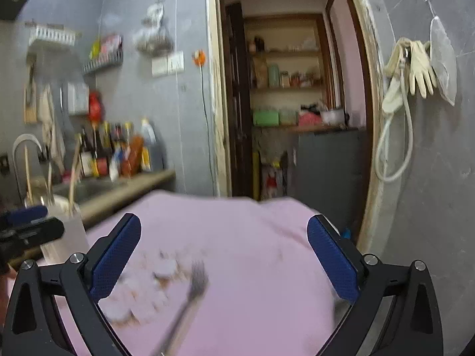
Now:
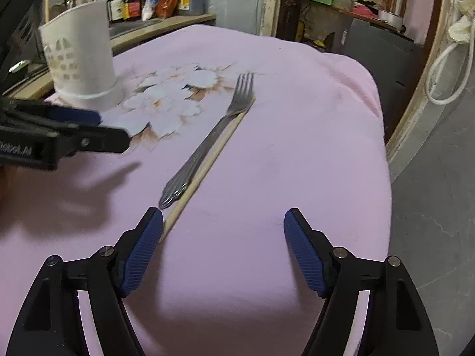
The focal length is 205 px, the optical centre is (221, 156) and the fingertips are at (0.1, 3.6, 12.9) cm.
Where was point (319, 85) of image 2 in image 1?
[265, 245]
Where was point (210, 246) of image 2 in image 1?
out of view
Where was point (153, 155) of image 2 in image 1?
[138, 334]
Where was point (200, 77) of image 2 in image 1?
[164, 265]
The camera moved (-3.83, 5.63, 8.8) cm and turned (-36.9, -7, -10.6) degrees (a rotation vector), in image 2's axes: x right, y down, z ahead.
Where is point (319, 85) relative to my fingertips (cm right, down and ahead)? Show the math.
Same point in image 1: (265, 245)
Lens distortion: too large to triangulate
Estimated depth ≈ 26.5 cm
Right of the camera ≈ 14.5 cm
Down from the camera ≈ -10.5 cm
Offset = (right, down, depth) − fingertips = (14.5, -10.5, 26.5) − (0.1, 3.6, 12.9) = (14.4, -14.1, 13.6) cm
Would closing now pinch that exact spot? no
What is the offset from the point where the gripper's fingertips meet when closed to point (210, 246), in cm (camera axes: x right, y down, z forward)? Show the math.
Same point in image 1: out of view, so can't triangulate
Estimated depth ≈ 11.6 cm
Right of the camera ≈ -0.7 cm
Down from the camera ≈ 5.5 cm
Offset = (right, down, depth) − fingertips = (-0.7, 5.5, 11.6) − (0.1, 3.6, 12.9) = (-0.8, 1.9, -1.3) cm
Would closing now pinch that exact spot? maybe
